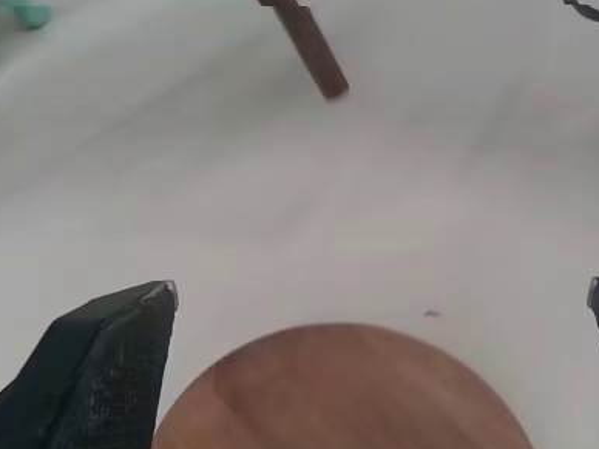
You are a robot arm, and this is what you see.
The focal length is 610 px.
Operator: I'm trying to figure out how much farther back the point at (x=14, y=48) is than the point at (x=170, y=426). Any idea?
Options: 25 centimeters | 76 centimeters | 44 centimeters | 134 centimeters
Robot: 25 centimeters
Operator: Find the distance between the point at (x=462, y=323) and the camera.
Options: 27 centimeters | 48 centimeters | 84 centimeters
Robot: 27 centimeters
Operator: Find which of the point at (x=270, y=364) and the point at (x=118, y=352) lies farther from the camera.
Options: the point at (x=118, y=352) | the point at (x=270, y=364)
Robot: the point at (x=270, y=364)
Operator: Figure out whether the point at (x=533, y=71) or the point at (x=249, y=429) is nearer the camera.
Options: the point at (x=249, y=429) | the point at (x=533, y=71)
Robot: the point at (x=249, y=429)
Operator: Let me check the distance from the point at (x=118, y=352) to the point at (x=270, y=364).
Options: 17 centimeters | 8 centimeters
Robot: 17 centimeters
